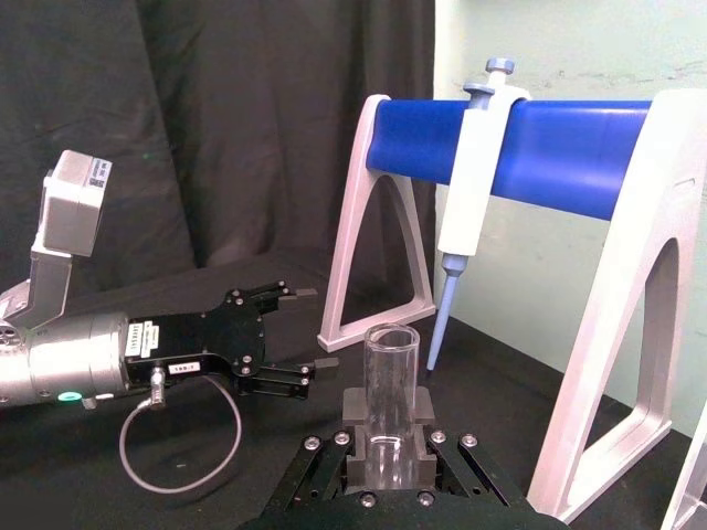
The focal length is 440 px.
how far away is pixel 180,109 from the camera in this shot 662 millimetres
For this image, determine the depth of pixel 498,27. 719 millimetres
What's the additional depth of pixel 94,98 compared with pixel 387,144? 161 millimetres
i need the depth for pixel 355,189 459 millimetres
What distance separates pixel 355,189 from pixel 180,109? 370 millimetres
